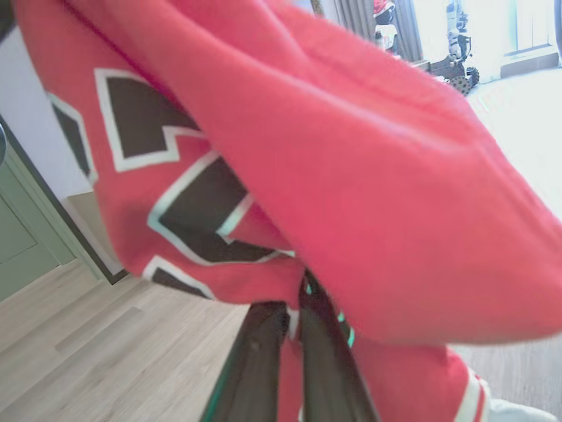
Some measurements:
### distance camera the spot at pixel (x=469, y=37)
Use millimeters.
roughly 2576 millimeters

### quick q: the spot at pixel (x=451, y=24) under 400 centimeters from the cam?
yes

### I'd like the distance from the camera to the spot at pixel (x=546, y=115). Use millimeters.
roughly 1598 millimeters

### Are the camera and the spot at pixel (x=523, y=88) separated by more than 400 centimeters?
no

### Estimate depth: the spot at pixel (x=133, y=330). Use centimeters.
roughly 112.7 centimeters

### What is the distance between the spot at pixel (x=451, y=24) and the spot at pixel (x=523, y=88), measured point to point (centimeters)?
roughly 87.6 centimeters

